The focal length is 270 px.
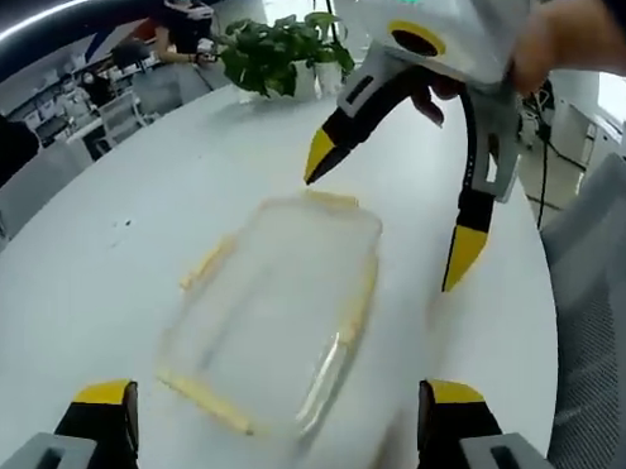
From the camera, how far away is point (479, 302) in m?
0.209

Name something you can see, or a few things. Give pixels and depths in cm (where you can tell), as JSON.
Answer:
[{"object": "potted plant", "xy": [277, 48], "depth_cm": 55.4}, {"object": "grey mesh chair", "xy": [619, 333]}, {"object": "white table", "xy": [68, 295], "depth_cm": 26.0}, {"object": "clear plastic food container", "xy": [271, 307]}]

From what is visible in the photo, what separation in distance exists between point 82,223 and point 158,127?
606 millimetres

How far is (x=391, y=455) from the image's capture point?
12.8 cm

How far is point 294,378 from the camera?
7.04 inches

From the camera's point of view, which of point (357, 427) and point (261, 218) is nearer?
point (357, 427)

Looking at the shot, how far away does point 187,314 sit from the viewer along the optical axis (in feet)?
0.752

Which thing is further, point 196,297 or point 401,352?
point 196,297

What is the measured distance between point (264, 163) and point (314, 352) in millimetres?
330

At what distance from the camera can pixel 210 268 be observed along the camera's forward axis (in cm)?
26.9

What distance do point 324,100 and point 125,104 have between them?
8.282 ft

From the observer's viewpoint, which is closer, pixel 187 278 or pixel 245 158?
pixel 187 278

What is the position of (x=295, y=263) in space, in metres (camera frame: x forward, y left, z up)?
(0.264, 0.018, -0.029)

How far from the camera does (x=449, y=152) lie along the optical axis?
1.398ft

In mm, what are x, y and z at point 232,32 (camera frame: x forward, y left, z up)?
(546, 200, 554)

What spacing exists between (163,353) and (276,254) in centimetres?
15.0

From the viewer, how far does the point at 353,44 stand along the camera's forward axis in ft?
12.364

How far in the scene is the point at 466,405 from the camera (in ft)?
0.236
